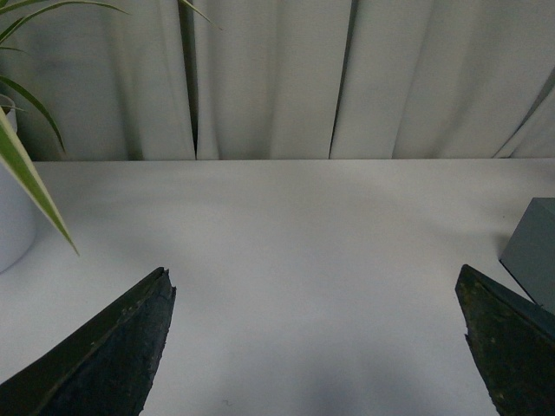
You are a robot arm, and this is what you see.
white pot visible - Yes
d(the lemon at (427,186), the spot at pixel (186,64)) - No lemon visible
